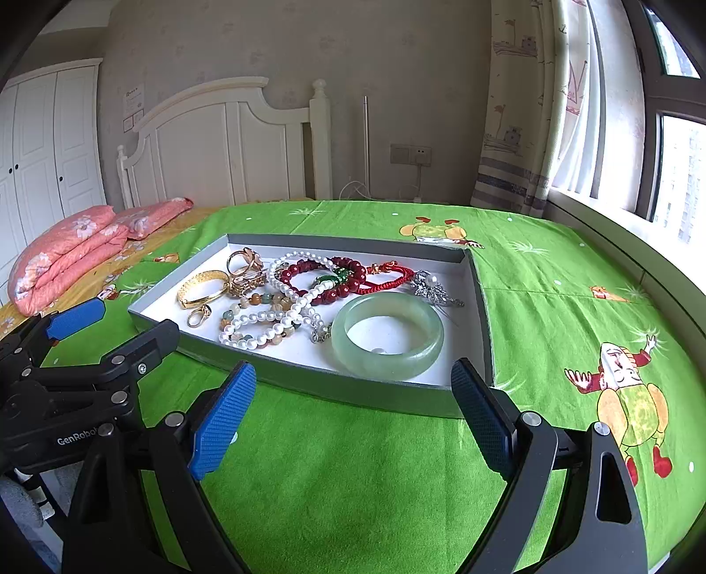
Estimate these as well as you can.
<question>closer to camera: point (356, 171) or point (482, 248)?</question>
<answer>point (482, 248)</answer>
<question>Judge whether point (535, 113) lies more than 40 centimetres away from the camera. Reply YES or NO.</question>
<answer>YES</answer>
<question>How far does the camera sit from the tray located at (479, 309) in cm? Not visible? Then just say NOT_FOUND.</question>
<answer>about 18.6 centimetres</answer>
